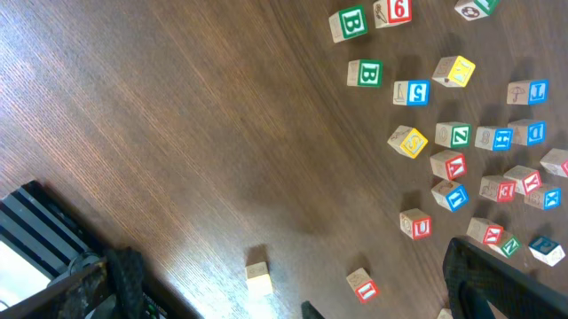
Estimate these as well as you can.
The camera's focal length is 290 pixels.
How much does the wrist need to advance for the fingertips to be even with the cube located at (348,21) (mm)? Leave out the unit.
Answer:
284
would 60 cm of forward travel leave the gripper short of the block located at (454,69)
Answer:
No.
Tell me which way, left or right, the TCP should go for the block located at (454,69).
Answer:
right
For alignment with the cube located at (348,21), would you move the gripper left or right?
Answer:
right
